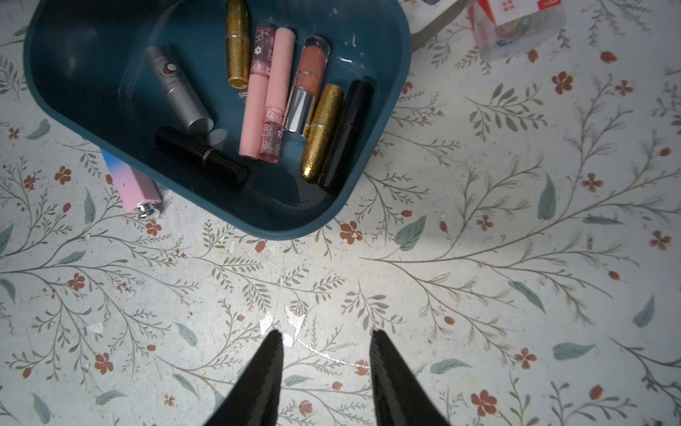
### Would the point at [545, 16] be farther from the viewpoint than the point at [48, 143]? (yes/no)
No

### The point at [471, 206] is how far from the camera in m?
0.200

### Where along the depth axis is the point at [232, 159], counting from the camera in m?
0.202

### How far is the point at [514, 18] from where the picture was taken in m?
0.178

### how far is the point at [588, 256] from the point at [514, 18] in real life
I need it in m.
0.181

